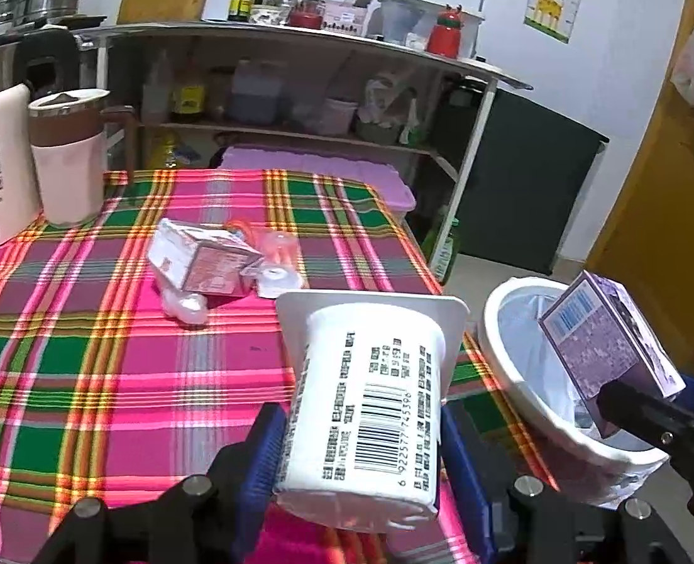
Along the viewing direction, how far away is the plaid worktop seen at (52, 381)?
About 0.2 m.
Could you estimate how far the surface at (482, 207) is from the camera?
About 1.4 m.
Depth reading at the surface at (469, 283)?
About 1.3 m.
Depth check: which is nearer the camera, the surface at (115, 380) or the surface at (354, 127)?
The surface at (115, 380).
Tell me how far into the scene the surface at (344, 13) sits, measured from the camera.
About 1.0 m.
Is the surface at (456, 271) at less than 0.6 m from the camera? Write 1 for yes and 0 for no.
0
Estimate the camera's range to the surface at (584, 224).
About 1.4 m.
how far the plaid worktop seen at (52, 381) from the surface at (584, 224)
About 1.8 m.
